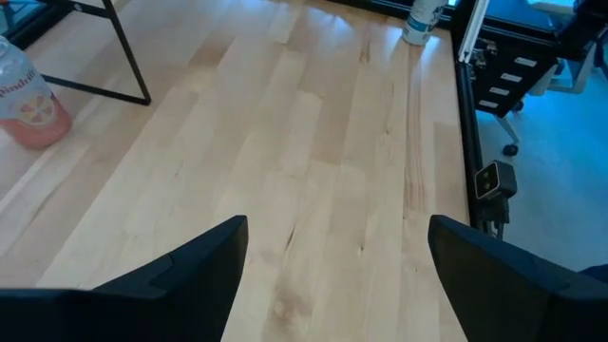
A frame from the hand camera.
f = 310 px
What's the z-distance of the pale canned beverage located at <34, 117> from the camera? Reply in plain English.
The camera sees the pale canned beverage located at <34, 117> at a depth of 35.6 cm.

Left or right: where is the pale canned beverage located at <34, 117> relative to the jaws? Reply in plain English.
Horizontally, the pale canned beverage located at <34, 117> is offset from the gripper to the left.

